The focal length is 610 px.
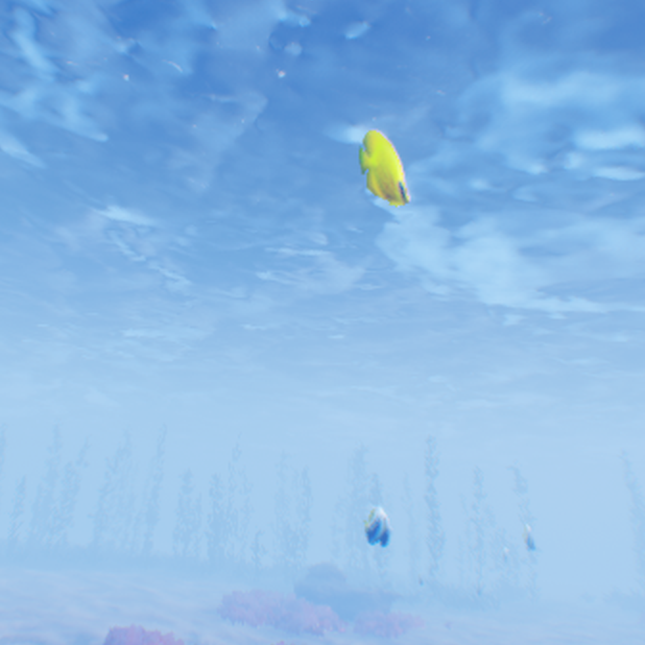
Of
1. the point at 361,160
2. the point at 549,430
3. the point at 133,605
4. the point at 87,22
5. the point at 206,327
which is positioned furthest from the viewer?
the point at 549,430

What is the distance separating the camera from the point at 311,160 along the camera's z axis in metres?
17.2

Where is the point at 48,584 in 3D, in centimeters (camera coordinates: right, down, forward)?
(-1146, 1075, 2511)

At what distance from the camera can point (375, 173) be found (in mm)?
5017

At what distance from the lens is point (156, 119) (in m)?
15.3

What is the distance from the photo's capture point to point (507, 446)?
72.1m

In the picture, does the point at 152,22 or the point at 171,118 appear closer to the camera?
the point at 152,22

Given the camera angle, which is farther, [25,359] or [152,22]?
[25,359]

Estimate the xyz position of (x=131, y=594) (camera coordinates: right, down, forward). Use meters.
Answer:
(-7.81, 10.76, 24.75)

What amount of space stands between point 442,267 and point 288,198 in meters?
7.77

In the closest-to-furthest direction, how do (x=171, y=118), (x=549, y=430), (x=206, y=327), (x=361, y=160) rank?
(x=361, y=160)
(x=171, y=118)
(x=206, y=327)
(x=549, y=430)

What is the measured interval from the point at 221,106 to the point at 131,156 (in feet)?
12.4

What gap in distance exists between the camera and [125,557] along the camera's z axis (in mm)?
39613

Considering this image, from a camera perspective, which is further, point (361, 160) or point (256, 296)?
point (256, 296)

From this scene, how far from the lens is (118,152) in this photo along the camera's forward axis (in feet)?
55.2

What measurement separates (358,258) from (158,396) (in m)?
35.9

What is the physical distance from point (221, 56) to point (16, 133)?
6937 mm

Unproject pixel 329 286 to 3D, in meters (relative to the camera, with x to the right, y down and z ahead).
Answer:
(0.12, -1.66, 26.72)

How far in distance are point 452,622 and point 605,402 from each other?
26532mm

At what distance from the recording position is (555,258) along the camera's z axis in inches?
915

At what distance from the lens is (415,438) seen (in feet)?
232

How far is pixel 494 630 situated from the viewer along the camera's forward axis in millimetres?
24762

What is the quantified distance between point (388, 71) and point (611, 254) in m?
12.9
